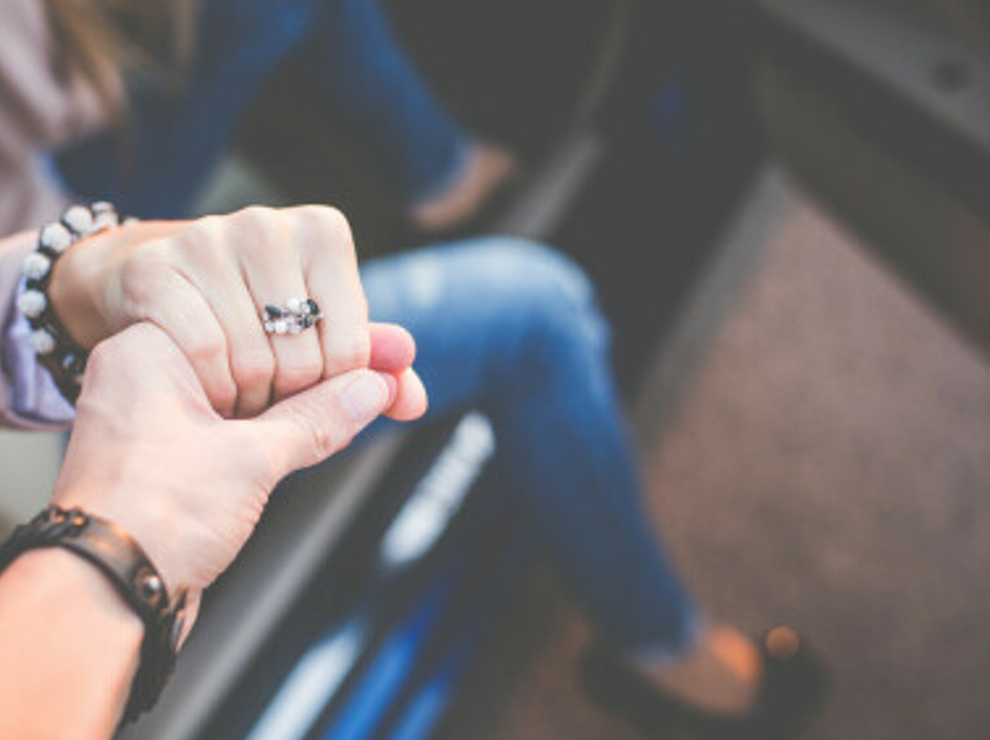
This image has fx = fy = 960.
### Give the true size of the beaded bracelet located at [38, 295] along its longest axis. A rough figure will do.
About 7 centimetres.

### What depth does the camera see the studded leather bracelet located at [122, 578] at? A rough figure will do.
About 28 centimetres.

